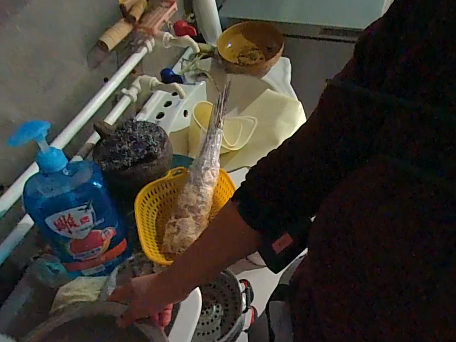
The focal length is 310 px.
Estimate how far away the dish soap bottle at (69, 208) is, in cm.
48.2
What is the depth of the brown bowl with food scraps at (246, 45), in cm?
96.6
